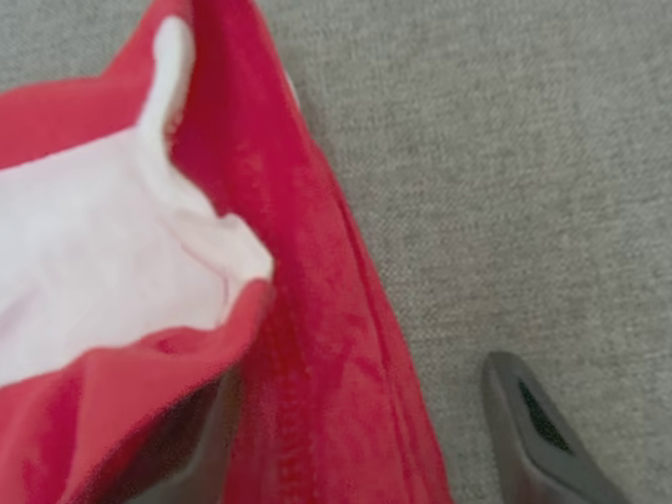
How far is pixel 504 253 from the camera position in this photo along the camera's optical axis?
97 millimetres

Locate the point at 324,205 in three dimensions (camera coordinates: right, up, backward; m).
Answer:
(-0.002, 0.008, -0.110)

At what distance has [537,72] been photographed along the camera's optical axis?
0.107 m

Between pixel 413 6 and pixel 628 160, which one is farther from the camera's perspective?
pixel 413 6

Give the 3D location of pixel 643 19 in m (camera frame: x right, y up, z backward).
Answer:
(0.052, 0.039, -0.105)

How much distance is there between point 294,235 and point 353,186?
1.3 centimetres

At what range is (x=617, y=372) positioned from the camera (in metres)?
0.086

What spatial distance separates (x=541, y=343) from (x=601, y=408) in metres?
0.013

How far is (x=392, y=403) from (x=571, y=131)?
5.3 cm

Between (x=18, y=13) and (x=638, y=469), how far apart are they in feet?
0.530

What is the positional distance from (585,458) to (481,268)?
0.034m

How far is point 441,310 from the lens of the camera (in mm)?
97

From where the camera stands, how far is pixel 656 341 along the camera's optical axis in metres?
0.086

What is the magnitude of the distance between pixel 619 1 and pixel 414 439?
8.2 cm

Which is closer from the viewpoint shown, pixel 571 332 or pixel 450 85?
pixel 571 332

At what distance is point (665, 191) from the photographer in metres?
0.094

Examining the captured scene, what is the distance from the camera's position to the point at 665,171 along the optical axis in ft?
0.311

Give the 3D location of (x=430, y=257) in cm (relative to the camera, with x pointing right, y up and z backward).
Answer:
(1.6, -0.1, -10.1)

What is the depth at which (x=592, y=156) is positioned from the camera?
0.099 m

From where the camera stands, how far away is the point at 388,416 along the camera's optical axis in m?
0.094
